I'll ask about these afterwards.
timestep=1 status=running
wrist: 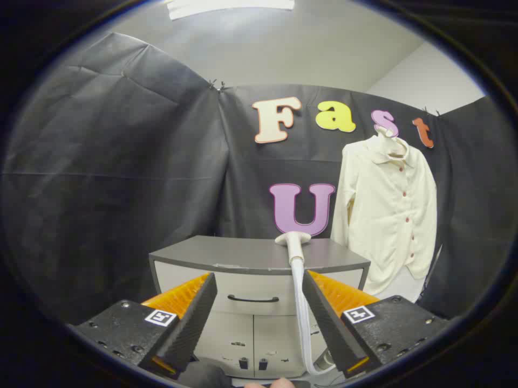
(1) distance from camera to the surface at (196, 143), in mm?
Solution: Close to 730 millimeters.
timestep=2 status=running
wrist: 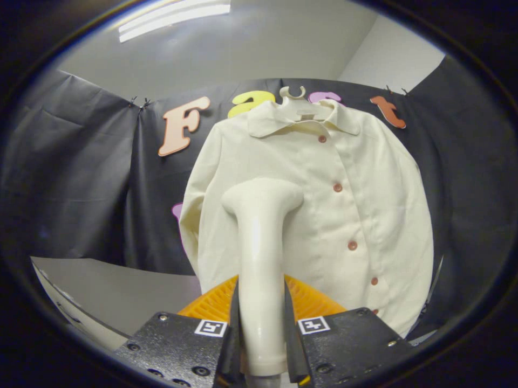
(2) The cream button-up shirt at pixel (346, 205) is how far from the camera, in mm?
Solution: About 239 millimeters from the camera.
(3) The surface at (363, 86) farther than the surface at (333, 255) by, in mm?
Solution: Estimated 527 millimeters.
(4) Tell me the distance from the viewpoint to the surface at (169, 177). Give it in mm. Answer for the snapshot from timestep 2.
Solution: It's 661 millimeters away.
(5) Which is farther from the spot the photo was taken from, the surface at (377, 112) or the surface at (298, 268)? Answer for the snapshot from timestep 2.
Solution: Probably the surface at (377, 112).
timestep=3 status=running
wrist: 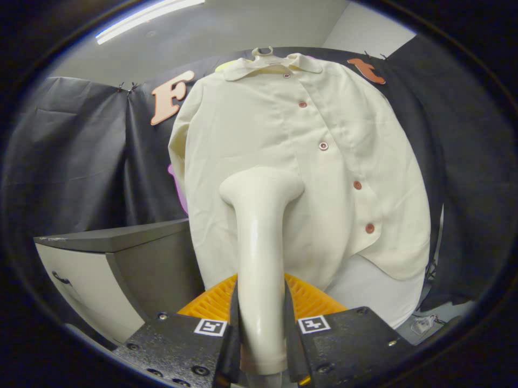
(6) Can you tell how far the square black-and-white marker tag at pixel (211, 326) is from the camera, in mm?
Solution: I'd say 57 millimeters.
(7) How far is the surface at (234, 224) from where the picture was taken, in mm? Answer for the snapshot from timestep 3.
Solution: About 238 millimeters.
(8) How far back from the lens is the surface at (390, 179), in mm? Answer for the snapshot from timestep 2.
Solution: Depth: 253 millimeters.
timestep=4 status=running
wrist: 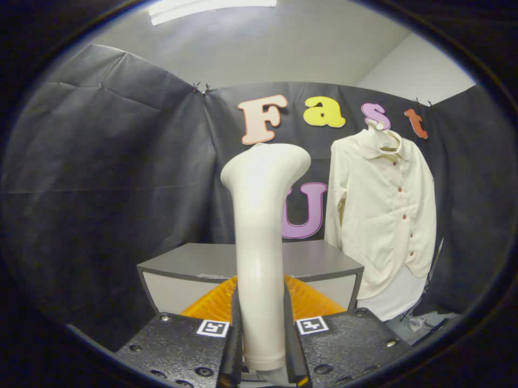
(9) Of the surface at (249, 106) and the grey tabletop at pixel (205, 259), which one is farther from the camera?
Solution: The surface at (249, 106) is farther.
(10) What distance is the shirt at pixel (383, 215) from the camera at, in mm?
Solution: That's 436 millimeters.
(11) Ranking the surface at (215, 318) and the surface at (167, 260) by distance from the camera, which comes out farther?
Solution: That's the surface at (167, 260).
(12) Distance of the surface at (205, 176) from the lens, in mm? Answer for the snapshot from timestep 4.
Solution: The camera is 761 millimeters from the surface at (205, 176).
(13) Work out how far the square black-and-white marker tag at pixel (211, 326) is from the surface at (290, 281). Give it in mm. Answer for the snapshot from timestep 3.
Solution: About 81 millimeters.
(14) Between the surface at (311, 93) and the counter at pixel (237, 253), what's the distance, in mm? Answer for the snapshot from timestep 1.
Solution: 1074 millimeters
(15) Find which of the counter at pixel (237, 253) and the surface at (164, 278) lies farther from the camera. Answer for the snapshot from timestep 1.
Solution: That's the counter at pixel (237, 253).
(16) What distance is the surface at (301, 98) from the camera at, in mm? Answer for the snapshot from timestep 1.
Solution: Roughly 889 millimeters from the viewpoint.
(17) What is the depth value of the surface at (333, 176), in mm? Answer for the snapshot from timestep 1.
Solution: I'd say 823 millimeters.
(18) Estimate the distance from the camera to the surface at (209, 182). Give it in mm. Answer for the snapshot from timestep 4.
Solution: That's 775 millimeters.
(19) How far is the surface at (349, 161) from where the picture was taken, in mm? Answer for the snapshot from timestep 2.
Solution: Around 270 millimeters.
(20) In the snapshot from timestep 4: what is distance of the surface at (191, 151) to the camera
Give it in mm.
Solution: About 748 millimeters from the camera.
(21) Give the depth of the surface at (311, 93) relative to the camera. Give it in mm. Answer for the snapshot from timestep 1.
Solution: 887 millimeters or so.
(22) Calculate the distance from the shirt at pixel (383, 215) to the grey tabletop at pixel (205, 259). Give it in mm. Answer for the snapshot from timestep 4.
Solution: About 545 millimeters apart.
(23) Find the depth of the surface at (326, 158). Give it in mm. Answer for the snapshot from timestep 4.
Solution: The camera is 810 millimeters from the surface at (326, 158).
